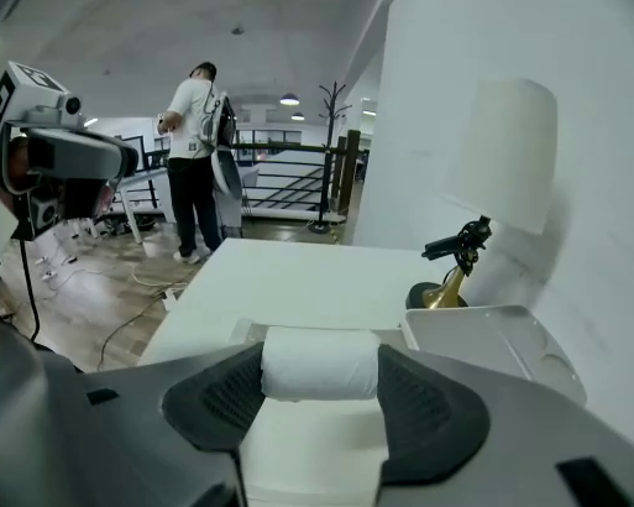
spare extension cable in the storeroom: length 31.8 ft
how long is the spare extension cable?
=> 31.8 ft
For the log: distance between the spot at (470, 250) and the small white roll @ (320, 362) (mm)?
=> 289 millimetres
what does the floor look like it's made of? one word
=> wood
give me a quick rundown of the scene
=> A gripper is holding a white roll over a white table, with a lamp and a light tray off to the right by the wall. Someone in a white top and dark trousers stands in the background near a black railing and a coat stand. There are cables on the floor to the left.
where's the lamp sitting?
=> on the white table, by the wall
